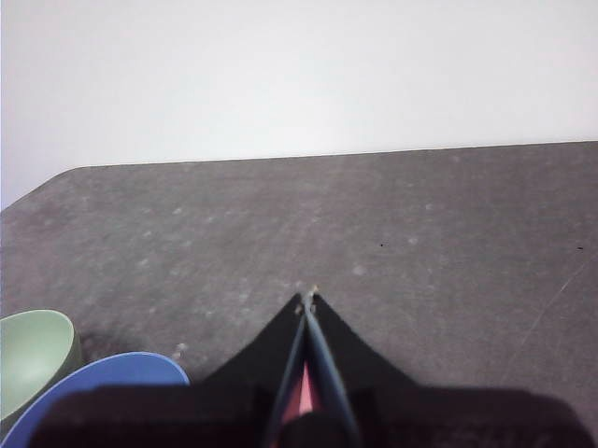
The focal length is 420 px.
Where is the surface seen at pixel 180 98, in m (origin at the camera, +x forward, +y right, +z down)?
(0.818, -0.243, -0.241)

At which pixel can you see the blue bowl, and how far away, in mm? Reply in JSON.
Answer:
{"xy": [134, 370], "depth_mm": 375}

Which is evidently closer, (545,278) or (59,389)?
(59,389)

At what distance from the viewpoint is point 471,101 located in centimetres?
68.9

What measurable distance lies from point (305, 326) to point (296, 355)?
1.1 cm

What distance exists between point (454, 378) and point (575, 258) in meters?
0.215

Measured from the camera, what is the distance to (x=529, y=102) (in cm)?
66.8

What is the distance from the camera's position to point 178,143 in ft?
2.877

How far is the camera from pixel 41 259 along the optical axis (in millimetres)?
661

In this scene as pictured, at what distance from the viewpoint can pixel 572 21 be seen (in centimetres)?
59.3

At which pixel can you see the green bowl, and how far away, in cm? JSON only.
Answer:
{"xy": [33, 355], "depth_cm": 45.3}

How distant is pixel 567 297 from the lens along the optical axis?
423 millimetres

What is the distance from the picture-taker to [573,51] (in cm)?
61.4

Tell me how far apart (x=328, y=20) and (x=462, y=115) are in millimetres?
269

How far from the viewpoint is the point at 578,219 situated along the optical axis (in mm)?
519

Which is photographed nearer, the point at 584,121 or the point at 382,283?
the point at 382,283

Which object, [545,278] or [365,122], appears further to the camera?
[365,122]

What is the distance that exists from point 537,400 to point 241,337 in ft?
1.388

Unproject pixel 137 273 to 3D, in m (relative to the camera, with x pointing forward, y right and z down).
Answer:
(0.586, -0.234, 0.071)
